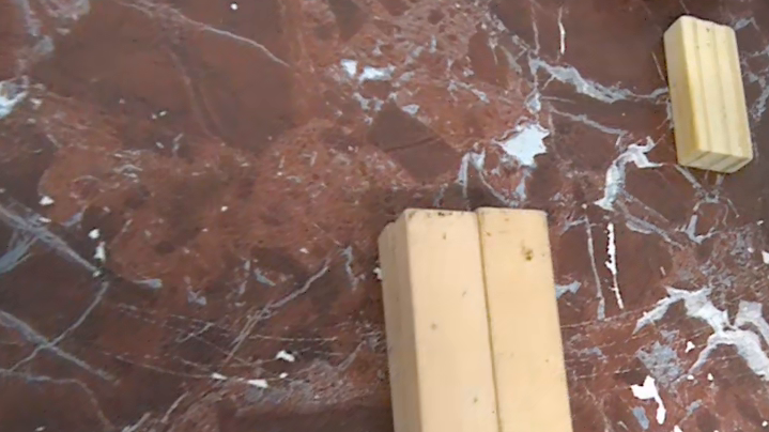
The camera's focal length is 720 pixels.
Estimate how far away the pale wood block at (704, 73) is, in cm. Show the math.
Physical size: about 6.4 cm
Opposite edges: (697, 18), (717, 170)
Size in pixels = sqrt((717 - 697)^2 + (170 - 18)^2) = 153 px
Distance = focal length * physical size / size in pixels = 720 * 6.4 / 153 = 30.1 cm
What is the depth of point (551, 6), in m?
0.30
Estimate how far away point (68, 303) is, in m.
0.21
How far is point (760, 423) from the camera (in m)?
0.29
